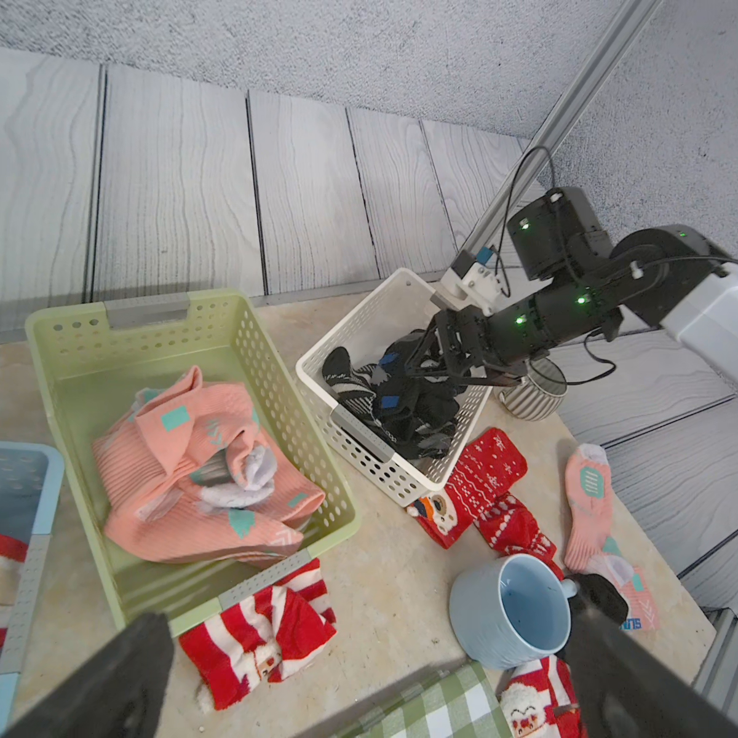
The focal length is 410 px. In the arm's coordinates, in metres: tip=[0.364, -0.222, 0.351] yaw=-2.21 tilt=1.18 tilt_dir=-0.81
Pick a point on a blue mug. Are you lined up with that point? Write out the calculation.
Blue mug: at (475, 615)
Spot straight below the gripper: (198, 708)
Offset right in the picture: about 0.252 m
Offset up in the picture: about 0.077 m
Picture right, in the arm's axes = (cos(yaw), sin(yaw)) = (cos(-2.21), sin(-2.21)) = (-0.597, -0.803)
Picture up, in the arm's axes = (-sin(yaw), cos(yaw)) = (0.803, -0.597)
Move = offset right * picture right + offset up * picture up = 0.252 * (-0.597, -0.803) + 0.077 * (0.803, -0.597) = (-0.089, -0.248) m
Goal = tip + move = (0.364, -0.222) + (-0.089, -0.248) = (0.275, -0.470) m
Distance to move = sqrt((-0.089)^2 + (-0.248)^2) = 0.263 m
Lined up (within 0.02 m)? 0.263 >= 0.02, so no
